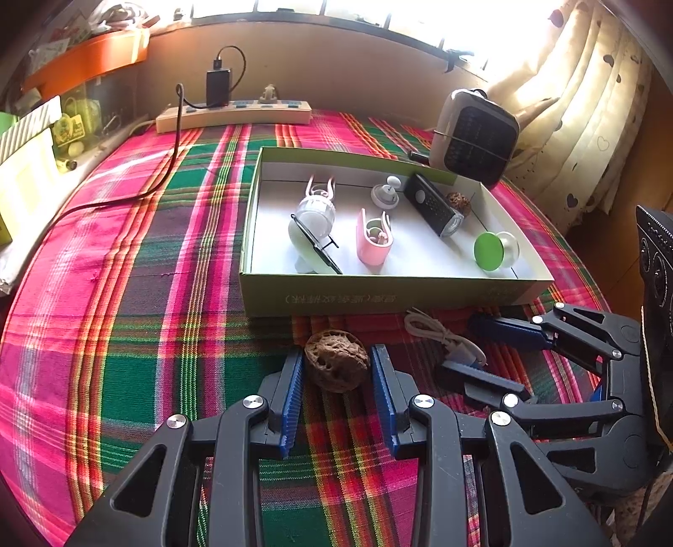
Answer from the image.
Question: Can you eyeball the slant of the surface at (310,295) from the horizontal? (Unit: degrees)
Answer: 90 deg

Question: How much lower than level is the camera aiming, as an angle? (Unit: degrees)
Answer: 48 deg

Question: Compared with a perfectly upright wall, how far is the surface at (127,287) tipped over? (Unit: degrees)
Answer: 90 deg

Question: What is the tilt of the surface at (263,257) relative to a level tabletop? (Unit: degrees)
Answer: 2 deg

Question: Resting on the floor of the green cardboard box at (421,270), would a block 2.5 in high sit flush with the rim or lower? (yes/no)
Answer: No

